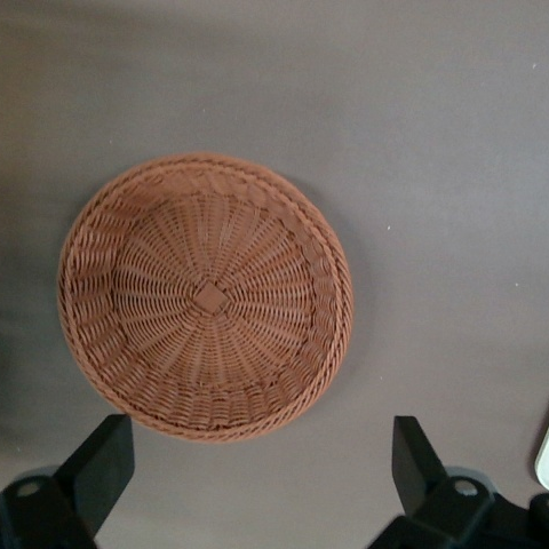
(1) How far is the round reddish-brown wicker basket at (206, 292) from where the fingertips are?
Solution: 32.2 centimetres
